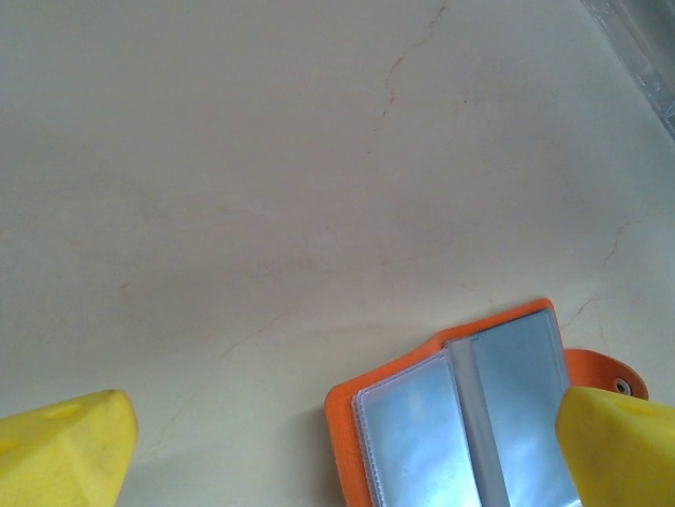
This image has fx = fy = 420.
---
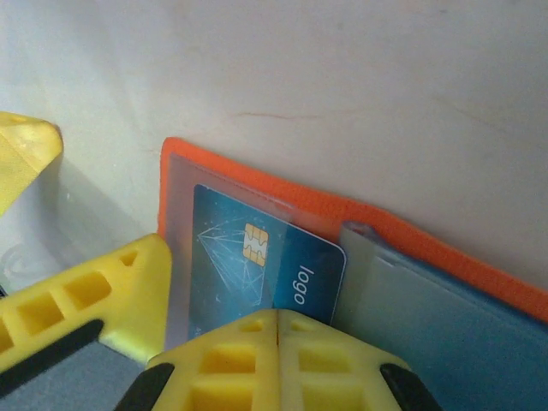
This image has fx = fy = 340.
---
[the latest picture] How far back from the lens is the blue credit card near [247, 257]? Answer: ~0.103 m
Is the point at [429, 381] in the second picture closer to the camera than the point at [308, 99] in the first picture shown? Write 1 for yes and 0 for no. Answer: 1
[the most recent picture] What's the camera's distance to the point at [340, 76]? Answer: ~0.076 m
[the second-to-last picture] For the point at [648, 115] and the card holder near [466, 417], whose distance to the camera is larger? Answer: The point at [648, 115]
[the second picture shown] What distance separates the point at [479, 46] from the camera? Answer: ~0.060 m
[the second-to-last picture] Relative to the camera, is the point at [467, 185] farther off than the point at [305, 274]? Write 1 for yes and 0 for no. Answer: 1
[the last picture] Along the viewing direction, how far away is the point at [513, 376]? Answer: ~0.067 m
